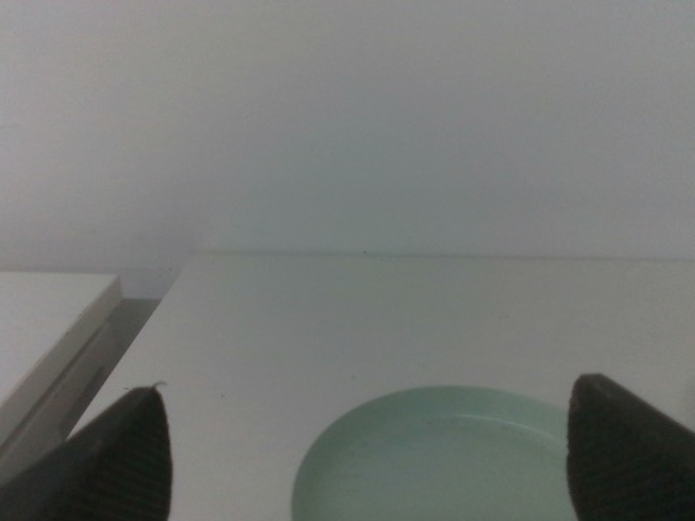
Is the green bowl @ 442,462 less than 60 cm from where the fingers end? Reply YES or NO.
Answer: YES.
